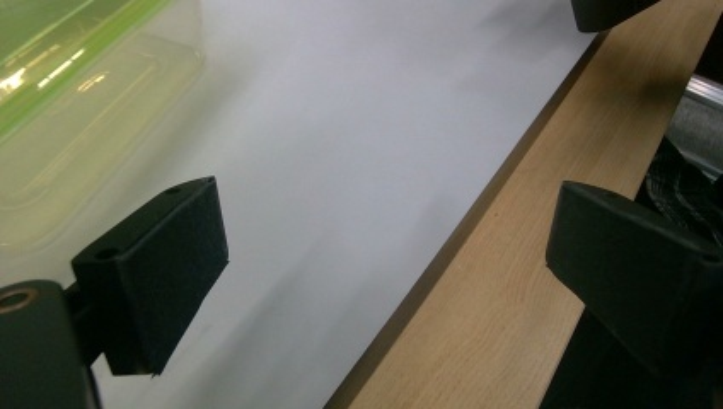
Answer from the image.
**Tell me if the container at column 77, row 103 is farther away than point column 647, row 26. Answer in JSON.**
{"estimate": false}

**Tell me if the wooden strip at column 527, row 282 is farther away than point column 171, row 40. Answer in JSON.**
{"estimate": false}

**Tell me if point column 563, row 82 is farther away than point column 379, row 113. Answer in JSON.**
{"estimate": true}

